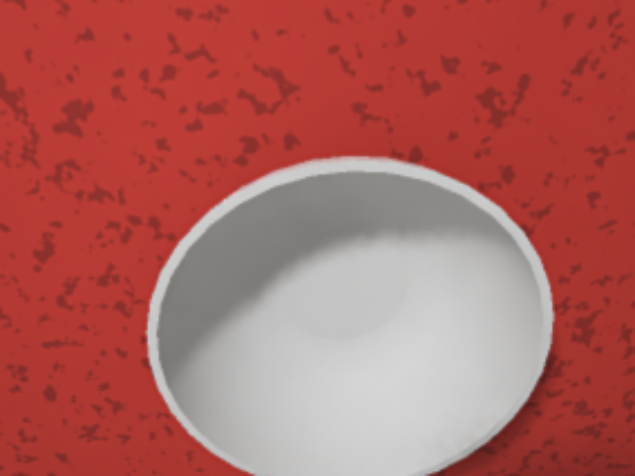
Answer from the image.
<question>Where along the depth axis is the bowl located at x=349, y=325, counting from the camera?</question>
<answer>0.239 m or so.</answer>
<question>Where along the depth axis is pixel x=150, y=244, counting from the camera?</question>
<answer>0.225 m or so.</answer>
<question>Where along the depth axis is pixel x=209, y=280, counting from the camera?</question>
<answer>0.211 m or so.</answer>
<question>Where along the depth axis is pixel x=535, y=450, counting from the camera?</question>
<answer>0.278 m or so.</answer>
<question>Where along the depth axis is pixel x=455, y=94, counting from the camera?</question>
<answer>0.204 m or so.</answer>
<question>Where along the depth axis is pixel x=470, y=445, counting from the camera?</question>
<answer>0.213 m or so.</answer>
